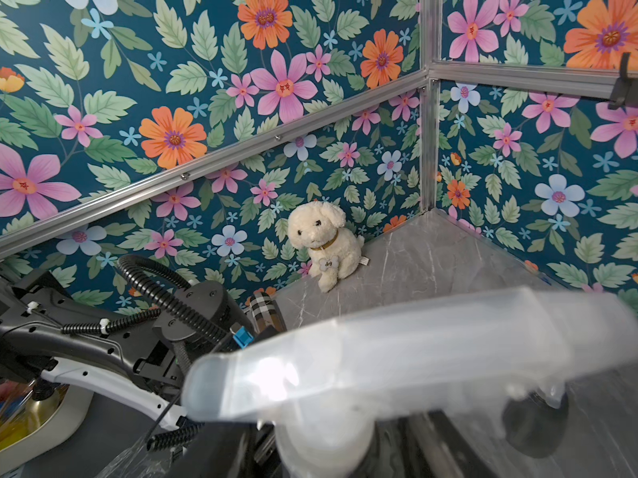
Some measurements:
Input: what depth is the spot at pixel 239,247 at
In cm, please. Format: JSON
Output: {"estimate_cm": 72.4}
Input: Give the depth of the spot at pixel 243,46 relative to the camera. In cm, please. Format: JSON
Output: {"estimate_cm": 50.7}
Input: What's the depth of the spot at pixel 234,245 in this frame in cm? Format: JSON
Output: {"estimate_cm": 71.5}
